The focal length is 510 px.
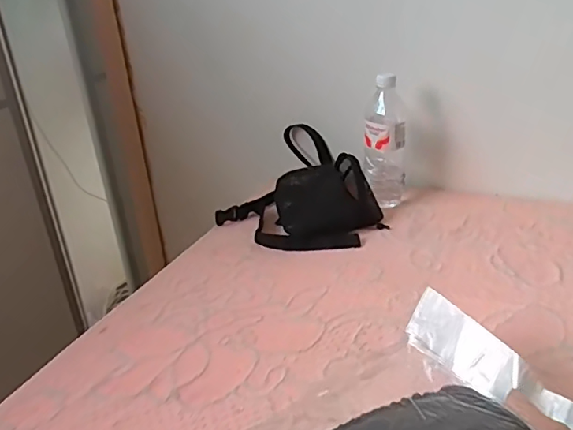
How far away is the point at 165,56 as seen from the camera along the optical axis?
1124 mm

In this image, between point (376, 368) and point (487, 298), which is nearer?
point (376, 368)

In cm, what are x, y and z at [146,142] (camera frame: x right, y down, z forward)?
(-32.0, -16.8, 119.9)

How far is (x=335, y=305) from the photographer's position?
0.650 m

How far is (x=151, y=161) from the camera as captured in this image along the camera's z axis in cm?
122.7

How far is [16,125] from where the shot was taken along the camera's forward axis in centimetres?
112.1

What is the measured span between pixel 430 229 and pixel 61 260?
87.6 centimetres

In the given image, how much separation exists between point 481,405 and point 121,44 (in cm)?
98.2

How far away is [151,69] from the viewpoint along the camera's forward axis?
1.118m

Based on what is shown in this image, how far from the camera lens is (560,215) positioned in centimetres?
80.6

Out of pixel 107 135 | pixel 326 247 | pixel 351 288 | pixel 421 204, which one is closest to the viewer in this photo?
pixel 351 288

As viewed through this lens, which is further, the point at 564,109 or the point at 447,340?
the point at 564,109

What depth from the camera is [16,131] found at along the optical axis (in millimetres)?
1121

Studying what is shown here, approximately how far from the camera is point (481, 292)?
64.6 cm

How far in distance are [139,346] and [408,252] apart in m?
0.388

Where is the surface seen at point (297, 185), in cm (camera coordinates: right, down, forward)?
(2.1, -5.3, 90.7)

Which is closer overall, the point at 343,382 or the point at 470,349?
the point at 470,349

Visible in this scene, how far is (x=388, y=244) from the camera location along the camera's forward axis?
77.5 cm

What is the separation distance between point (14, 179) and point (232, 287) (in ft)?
2.329

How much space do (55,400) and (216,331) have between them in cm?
17.9

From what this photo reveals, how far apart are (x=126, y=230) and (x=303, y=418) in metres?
0.995

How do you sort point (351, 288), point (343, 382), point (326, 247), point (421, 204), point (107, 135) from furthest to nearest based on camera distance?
1. point (107, 135)
2. point (421, 204)
3. point (326, 247)
4. point (351, 288)
5. point (343, 382)

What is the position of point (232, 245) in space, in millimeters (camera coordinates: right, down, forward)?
(-81, 47, 797)
